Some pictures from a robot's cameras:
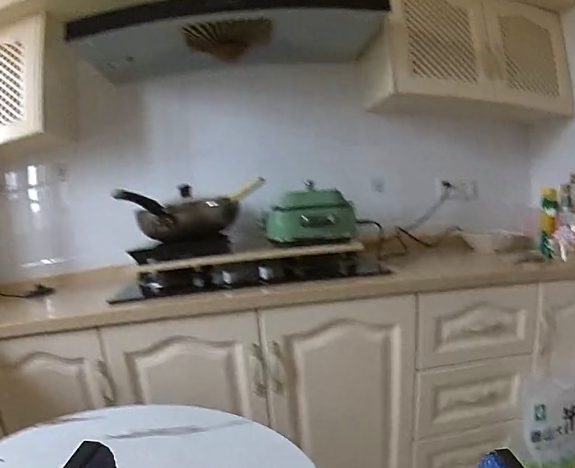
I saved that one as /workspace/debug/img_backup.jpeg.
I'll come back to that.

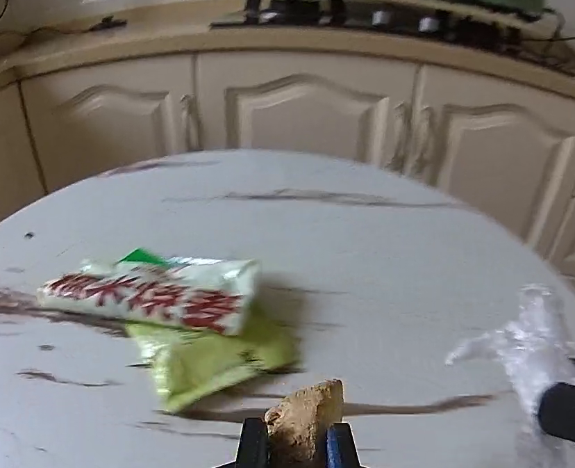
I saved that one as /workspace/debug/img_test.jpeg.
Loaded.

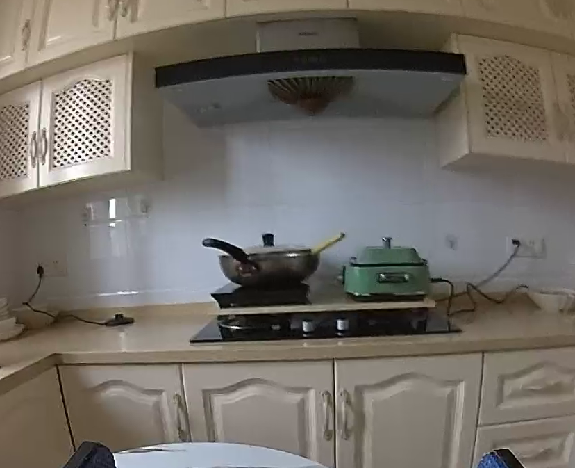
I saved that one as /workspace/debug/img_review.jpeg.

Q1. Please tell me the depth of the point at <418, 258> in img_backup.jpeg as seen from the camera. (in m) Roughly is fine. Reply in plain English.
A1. The camera is separated from the point at <418, 258> in img_backup.jpeg by 1.4 meters.

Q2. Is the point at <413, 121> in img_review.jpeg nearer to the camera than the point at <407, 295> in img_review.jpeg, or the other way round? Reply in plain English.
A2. Comparing the point at <407, 295> in img_review.jpeg with the point at <413, 121> in img_review.jpeg, the nearer to the camera is the point at <407, 295> in img_review.jpeg.

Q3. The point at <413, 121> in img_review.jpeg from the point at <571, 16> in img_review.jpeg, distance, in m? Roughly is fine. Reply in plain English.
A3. Measured in 3D, the distance from the point at <413, 121> in img_review.jpeg to the point at <571, 16> in img_review.jpeg is 0.8 meters.

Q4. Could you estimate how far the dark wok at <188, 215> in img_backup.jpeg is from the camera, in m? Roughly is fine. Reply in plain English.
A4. The camera sees the dark wok at <188, 215> in img_backup.jpeg at a depth of 1.2 meters.

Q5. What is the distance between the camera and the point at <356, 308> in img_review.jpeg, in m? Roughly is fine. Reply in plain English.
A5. The image puts the point at <356, 308> in img_review.jpeg at a depth of 1.3 meters.

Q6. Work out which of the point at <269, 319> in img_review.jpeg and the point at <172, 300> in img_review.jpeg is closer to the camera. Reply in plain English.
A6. When the point at <269, 319> in img_review.jpeg and the point at <172, 300> in img_review.jpeg are compared by distance to the camera, the closer is the point at <269, 319> in img_review.jpeg.

